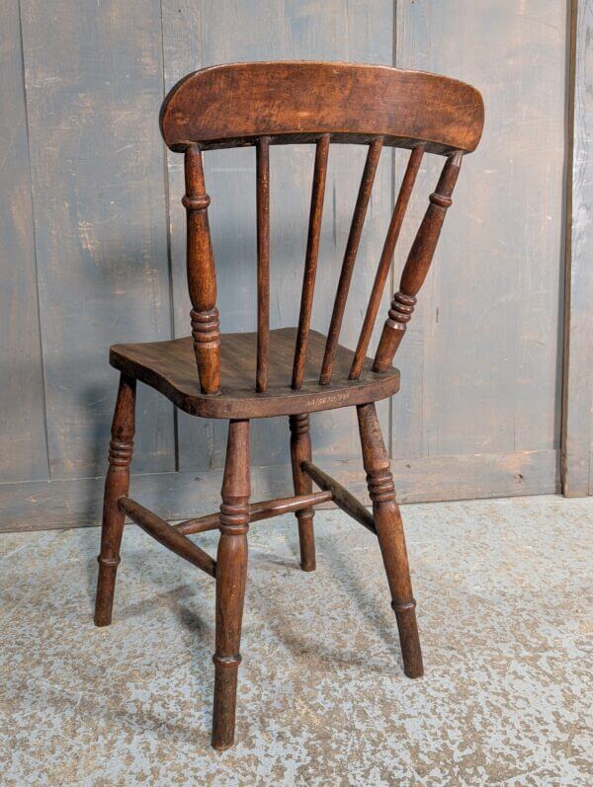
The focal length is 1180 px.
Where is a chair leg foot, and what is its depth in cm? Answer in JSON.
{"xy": [229, 584], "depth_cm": 161.8}
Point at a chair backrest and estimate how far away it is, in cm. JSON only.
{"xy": [320, 123], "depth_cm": 148.7}
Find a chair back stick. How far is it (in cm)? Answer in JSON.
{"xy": [263, 263], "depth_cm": 153.8}
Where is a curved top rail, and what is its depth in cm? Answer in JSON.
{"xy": [320, 106], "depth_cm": 147.9}
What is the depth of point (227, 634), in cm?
162.6
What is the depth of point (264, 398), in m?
1.603
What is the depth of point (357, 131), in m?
1.509
